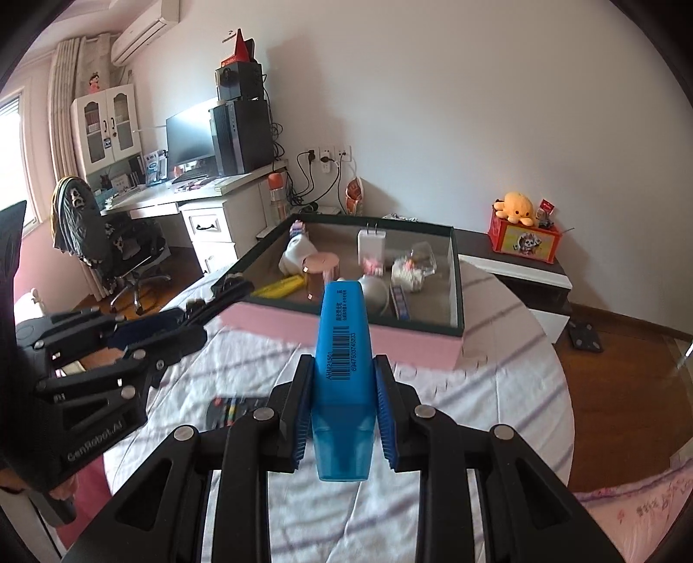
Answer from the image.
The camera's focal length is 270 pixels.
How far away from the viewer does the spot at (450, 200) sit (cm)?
119.5 cm
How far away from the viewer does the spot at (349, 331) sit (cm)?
12.2 cm
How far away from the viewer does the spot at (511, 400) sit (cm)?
20.8 cm
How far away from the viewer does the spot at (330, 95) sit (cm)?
104.9 cm
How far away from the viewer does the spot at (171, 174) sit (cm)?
156.3 cm
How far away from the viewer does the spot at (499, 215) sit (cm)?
97.9 cm
